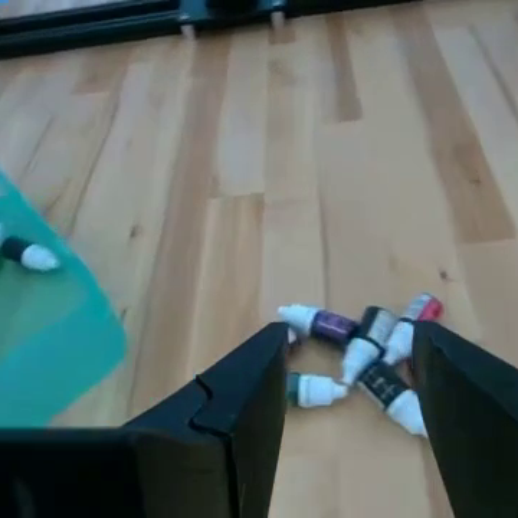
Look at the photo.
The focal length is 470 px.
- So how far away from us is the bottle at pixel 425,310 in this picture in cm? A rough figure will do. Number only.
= 27
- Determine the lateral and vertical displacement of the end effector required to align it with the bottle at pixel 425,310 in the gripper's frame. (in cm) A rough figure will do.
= right 6, then down 6
